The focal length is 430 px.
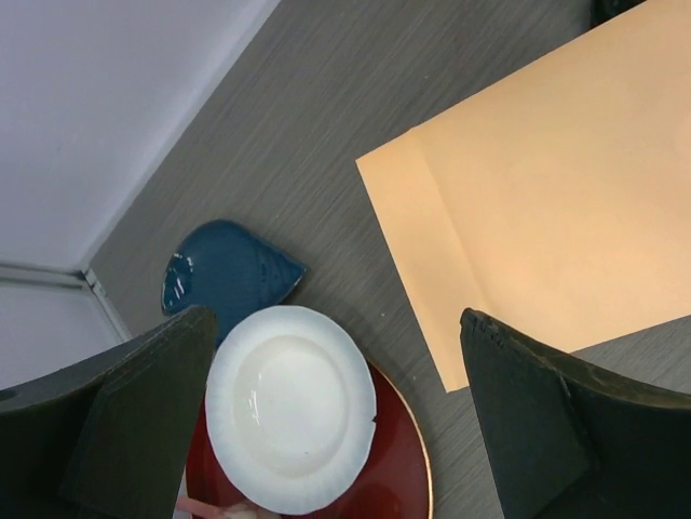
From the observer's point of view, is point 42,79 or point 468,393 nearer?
point 468,393

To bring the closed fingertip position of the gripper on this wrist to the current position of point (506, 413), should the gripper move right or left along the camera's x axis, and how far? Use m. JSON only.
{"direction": "right", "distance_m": 0.044}

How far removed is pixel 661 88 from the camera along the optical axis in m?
0.285

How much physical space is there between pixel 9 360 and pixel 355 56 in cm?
57.8

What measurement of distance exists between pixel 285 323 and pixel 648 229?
1.102 feet

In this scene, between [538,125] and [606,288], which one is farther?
[538,125]

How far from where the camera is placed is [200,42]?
598 mm

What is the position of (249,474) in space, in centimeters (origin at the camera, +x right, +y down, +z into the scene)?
(-10.3, 22.6, 44.9)

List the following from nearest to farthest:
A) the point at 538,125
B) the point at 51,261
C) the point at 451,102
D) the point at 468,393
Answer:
the point at 538,125 → the point at 468,393 → the point at 451,102 → the point at 51,261

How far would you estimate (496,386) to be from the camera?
114 millimetres

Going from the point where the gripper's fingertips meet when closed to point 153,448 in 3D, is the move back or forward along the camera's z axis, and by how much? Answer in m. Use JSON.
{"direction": "back", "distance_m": 0.049}

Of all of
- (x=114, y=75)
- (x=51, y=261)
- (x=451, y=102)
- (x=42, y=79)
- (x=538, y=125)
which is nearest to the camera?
(x=538, y=125)

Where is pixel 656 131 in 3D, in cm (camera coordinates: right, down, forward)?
(21.0, -8.8, 28.3)

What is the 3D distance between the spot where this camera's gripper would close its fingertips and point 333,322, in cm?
28.9

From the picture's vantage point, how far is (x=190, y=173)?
612 millimetres

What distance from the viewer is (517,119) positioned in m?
0.320

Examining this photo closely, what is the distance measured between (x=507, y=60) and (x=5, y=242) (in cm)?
70.8

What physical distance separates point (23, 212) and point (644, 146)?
73.1cm

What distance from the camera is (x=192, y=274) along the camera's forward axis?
0.545 m

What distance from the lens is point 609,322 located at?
27.6 cm

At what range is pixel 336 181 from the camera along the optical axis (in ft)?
1.668

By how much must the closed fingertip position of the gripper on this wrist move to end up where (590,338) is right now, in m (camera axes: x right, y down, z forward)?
(0.165, 0.033, 0.130)

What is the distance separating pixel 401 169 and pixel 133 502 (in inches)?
12.12

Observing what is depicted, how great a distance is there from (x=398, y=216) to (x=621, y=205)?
0.515 feet

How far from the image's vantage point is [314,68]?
1.795 ft

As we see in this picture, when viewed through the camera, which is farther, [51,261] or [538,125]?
[51,261]

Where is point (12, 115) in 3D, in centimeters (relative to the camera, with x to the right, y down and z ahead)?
(-40.5, -17.7, 50.8)
